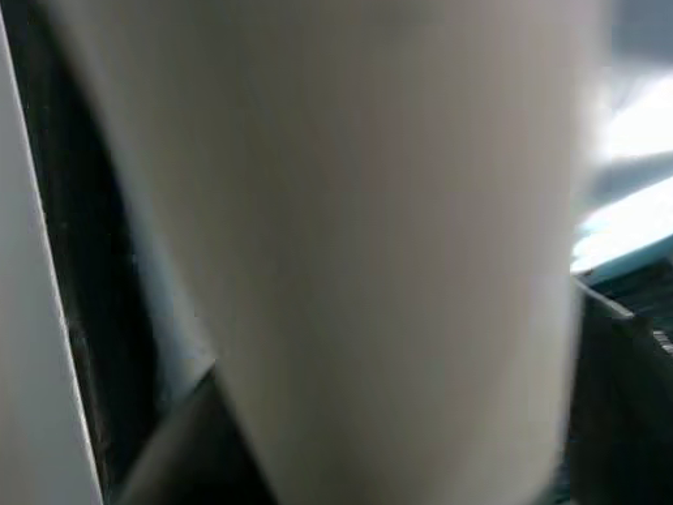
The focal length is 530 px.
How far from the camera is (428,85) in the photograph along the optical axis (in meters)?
0.060

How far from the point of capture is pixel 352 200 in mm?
62

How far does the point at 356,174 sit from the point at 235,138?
0.055 ft

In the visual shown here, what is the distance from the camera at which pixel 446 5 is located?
0.060 metres

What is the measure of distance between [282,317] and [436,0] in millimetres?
42

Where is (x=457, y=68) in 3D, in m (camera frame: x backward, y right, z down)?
(-0.062, 0.014, -0.022)

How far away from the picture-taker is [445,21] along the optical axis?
6.0 centimetres

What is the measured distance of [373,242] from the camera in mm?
62

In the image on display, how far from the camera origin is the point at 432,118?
6.1 cm

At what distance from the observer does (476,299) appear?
0.212ft

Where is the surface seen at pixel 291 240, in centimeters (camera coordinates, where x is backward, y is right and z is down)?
(-6.6, -0.5, -0.1)

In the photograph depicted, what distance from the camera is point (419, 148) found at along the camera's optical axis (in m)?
0.061

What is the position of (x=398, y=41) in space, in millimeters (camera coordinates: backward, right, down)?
(-59, 7, -24)

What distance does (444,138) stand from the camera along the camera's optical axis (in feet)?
0.201
